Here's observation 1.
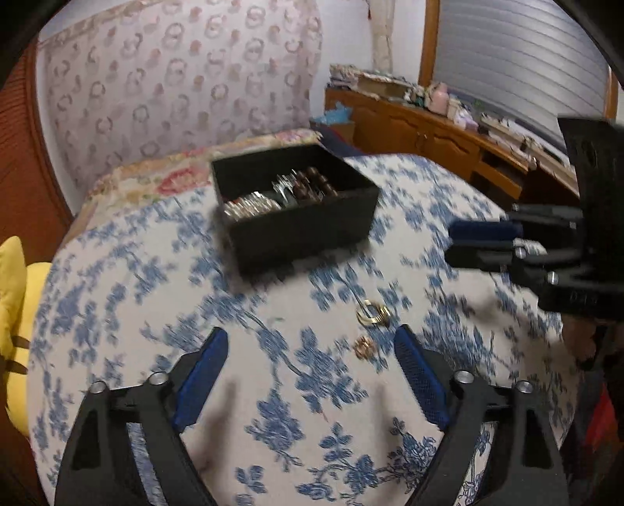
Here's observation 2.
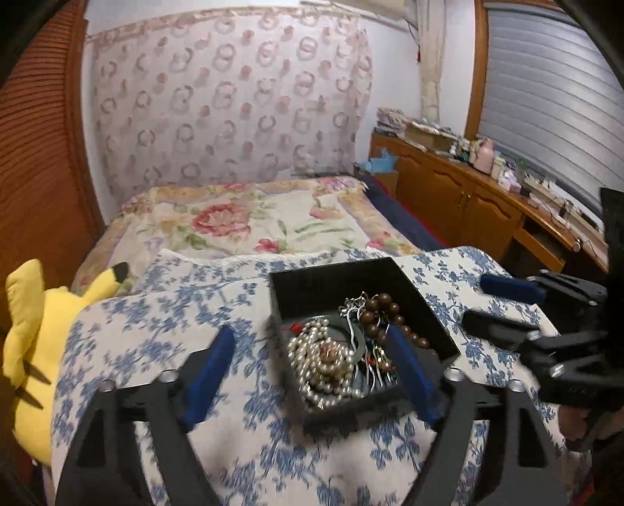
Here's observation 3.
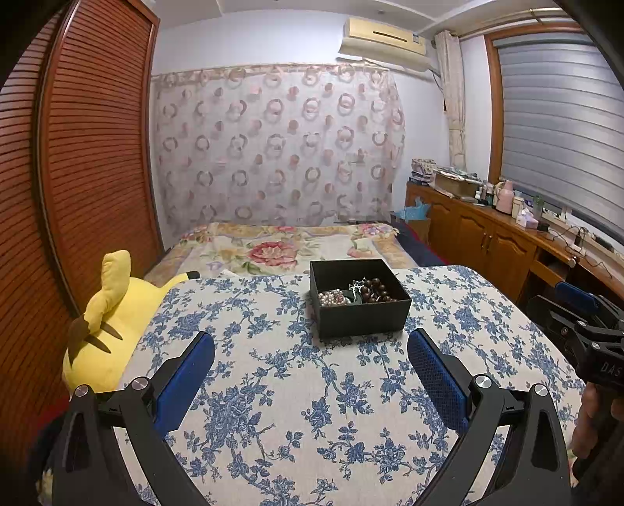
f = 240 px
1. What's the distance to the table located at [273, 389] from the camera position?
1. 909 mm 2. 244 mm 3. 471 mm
2
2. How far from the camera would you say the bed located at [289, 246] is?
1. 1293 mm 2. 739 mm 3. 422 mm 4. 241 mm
1
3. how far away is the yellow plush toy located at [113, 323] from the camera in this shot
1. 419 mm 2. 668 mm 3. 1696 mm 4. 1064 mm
1
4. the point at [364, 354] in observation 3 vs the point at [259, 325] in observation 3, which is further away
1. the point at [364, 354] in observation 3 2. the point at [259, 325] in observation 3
2
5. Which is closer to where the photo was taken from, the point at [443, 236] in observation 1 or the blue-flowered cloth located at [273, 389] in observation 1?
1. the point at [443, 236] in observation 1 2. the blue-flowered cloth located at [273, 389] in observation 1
2
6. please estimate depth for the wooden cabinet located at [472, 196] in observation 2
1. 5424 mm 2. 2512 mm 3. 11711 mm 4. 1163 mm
4
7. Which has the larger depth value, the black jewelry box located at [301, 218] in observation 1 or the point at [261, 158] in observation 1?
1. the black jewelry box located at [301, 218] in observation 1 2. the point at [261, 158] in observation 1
2
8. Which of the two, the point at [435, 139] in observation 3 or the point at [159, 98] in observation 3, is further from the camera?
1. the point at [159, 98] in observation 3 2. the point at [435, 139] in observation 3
2
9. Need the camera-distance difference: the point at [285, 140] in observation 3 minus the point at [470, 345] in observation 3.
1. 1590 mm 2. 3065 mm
1
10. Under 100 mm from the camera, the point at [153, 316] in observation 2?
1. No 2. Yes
1
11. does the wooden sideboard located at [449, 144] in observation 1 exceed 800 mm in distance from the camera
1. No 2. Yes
2
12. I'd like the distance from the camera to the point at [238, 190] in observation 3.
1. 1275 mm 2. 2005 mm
2
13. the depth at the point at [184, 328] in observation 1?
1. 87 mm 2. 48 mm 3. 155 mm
3
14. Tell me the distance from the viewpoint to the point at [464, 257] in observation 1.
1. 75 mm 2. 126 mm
2
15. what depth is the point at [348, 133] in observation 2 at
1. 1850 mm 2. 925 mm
1
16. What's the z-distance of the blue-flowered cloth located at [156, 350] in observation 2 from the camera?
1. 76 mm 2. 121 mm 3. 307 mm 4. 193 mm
4
